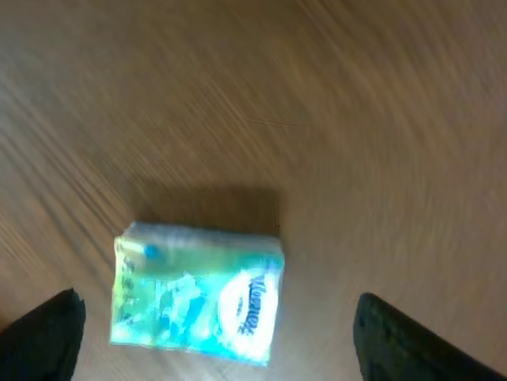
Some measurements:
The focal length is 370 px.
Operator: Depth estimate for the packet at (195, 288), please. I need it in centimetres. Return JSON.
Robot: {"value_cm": 15.9}
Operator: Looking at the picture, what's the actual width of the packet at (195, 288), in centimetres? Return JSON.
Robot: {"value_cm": 7.1}
